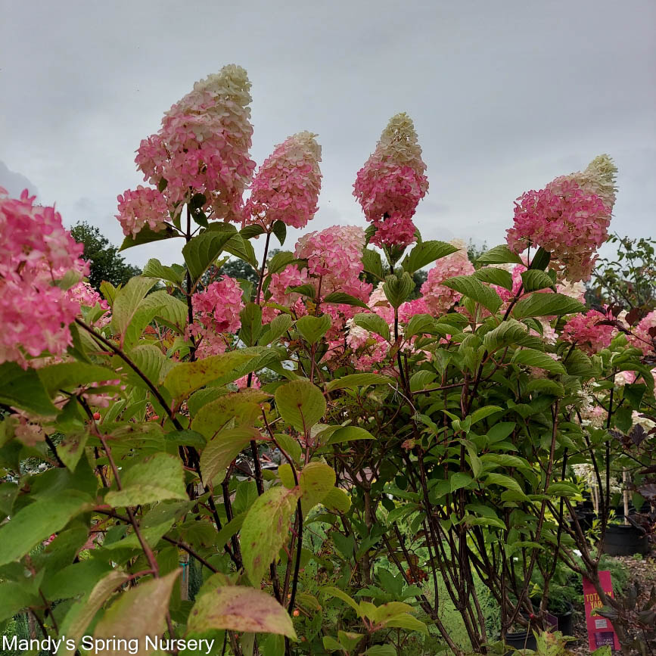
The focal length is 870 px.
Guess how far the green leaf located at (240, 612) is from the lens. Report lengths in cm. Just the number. 81.3
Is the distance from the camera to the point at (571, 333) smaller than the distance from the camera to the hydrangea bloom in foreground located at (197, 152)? no
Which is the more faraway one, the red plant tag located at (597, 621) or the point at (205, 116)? red plant tag located at (597, 621)
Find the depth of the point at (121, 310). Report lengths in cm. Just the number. 94.0
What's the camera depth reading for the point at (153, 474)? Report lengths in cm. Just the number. 84.4
